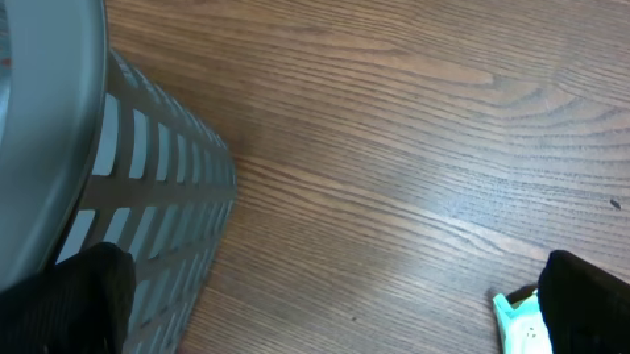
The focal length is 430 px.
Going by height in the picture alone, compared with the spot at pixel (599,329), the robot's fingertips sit higher.
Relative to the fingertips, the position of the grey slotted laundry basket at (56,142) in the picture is higher.
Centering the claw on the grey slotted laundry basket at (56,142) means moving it 2.0 inches to the left and 1.3 inches up.
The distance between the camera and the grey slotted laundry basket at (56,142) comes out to 3.1 inches.
